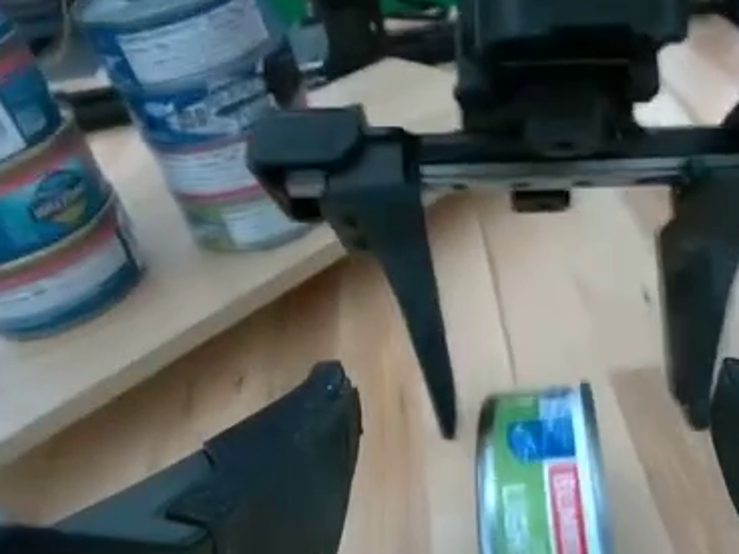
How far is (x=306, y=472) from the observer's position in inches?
3.22

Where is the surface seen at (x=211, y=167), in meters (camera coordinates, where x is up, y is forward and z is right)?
(0.051, 0.316, -0.071)

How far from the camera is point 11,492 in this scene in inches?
12.90

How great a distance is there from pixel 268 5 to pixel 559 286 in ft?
0.65

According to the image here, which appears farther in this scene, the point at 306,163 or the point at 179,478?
the point at 306,163

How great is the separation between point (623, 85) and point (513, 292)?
18.2 cm

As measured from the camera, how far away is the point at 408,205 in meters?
0.18

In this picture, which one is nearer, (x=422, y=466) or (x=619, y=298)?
(x=422, y=466)

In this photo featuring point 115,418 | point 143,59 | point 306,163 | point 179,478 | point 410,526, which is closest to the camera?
point 179,478

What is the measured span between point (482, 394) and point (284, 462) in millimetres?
233

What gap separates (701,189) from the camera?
0.577 feet

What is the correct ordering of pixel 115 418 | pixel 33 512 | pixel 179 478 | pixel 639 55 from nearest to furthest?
1. pixel 179 478
2. pixel 639 55
3. pixel 33 512
4. pixel 115 418

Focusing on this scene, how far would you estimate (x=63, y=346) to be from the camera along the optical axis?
0.33 meters

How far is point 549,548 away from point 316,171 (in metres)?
0.12

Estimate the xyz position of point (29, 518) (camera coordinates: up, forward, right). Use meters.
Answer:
(-0.107, 0.312, -0.149)

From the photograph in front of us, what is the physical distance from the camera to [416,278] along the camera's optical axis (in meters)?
0.19

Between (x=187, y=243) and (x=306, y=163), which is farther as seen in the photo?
(x=187, y=243)

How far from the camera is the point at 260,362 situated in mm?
356

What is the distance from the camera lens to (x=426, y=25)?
27.06 inches

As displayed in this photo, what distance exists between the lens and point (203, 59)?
0.29 meters

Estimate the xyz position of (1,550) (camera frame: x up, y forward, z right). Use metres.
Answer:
(-0.015, 0.040, -0.020)

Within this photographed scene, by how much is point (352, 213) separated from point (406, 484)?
13.3 centimetres

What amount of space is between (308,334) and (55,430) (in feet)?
0.41
